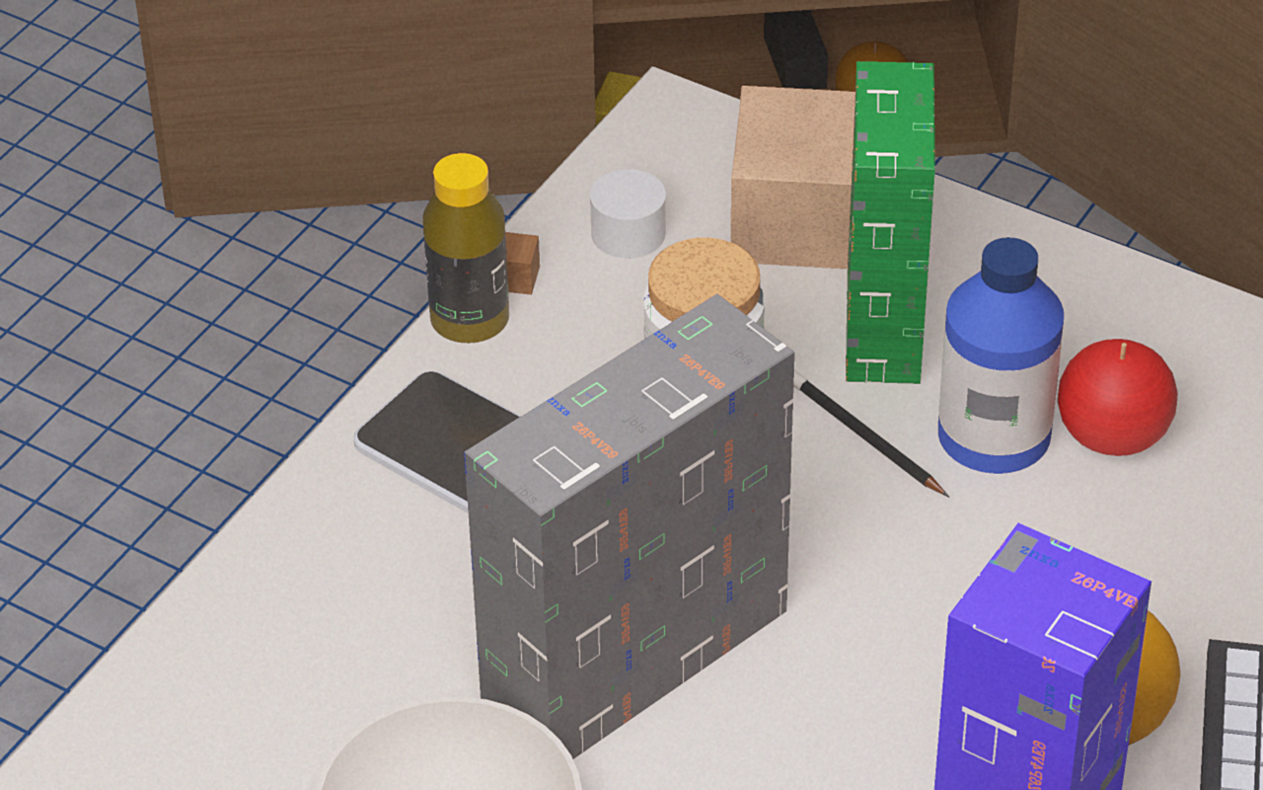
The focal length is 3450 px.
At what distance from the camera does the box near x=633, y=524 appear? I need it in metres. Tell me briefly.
Somewhere near 1.68 meters.
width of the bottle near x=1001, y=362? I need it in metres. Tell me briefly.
roughly 0.06 meters
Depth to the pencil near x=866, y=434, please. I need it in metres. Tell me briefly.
1.91 meters.
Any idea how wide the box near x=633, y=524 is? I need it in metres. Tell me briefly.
roughly 0.19 meters
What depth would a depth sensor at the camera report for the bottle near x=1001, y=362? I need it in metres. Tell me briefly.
1.84 meters from the camera.
